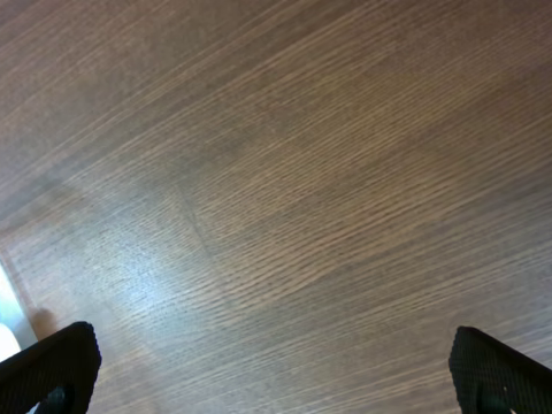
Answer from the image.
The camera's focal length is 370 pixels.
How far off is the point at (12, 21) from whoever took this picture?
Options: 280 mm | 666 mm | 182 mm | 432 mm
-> 280 mm
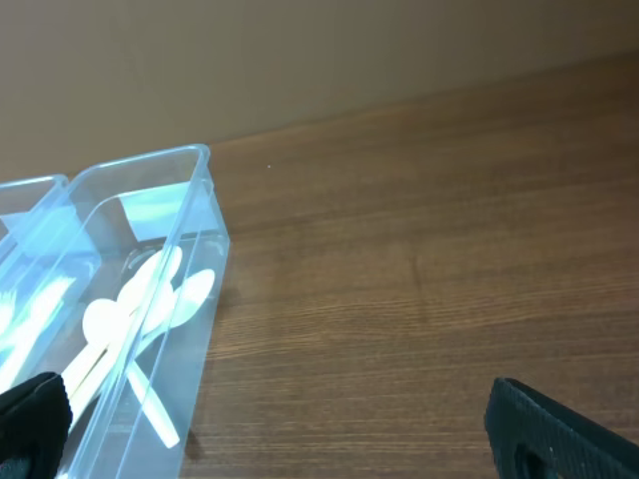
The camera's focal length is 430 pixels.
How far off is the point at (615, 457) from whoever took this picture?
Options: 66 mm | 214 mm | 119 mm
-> 66 mm
